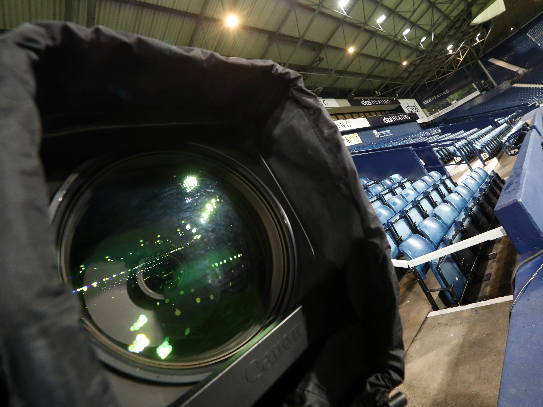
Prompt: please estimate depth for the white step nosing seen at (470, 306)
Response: Estimated at 277.2 cm.

